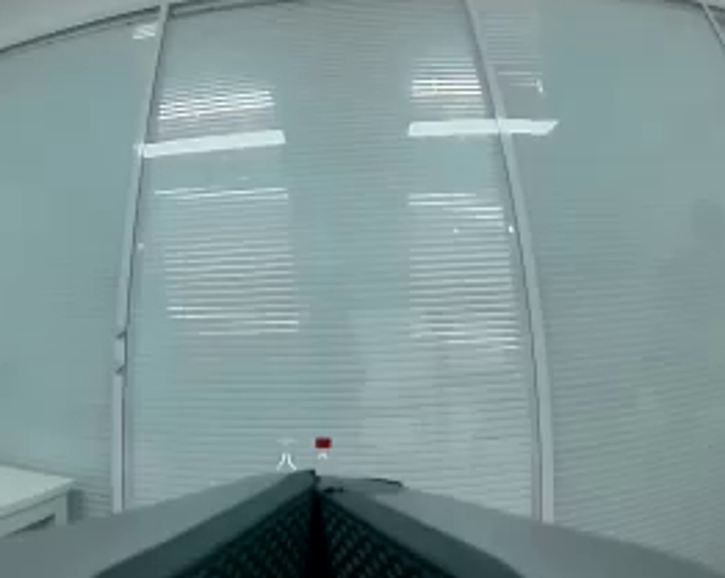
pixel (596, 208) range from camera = 111.2 centimeters.
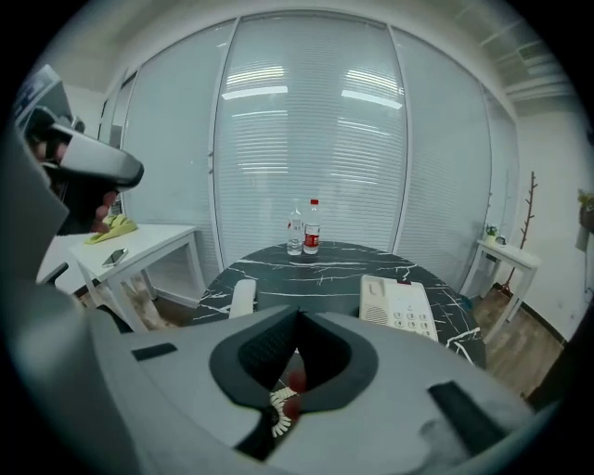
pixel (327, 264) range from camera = 50.5 centimeters.
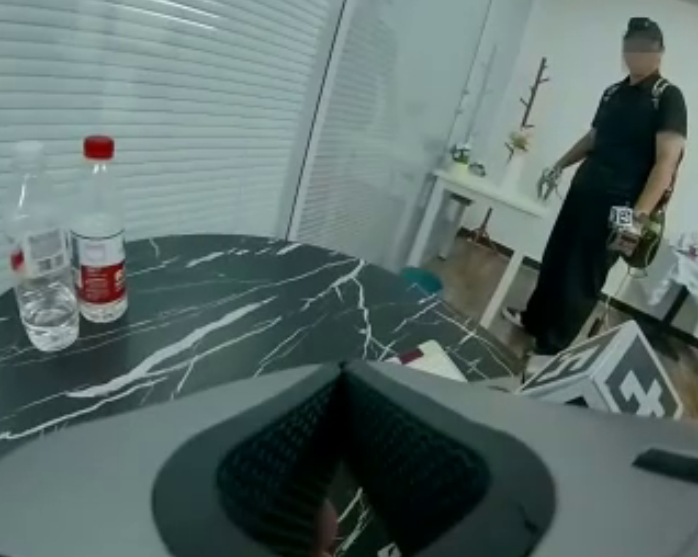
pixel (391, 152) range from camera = 115.6 centimeters.
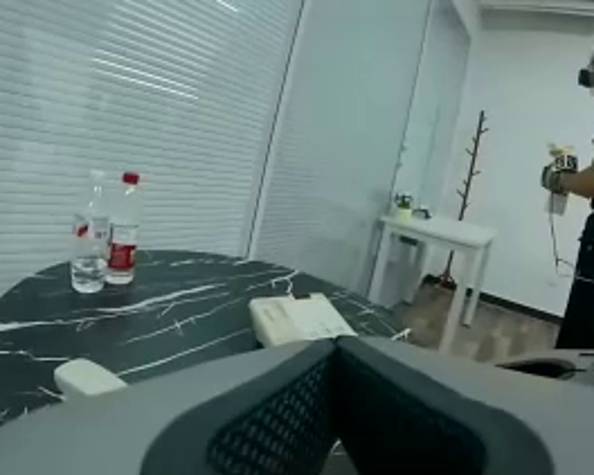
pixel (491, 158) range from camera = 265.9 centimeters.
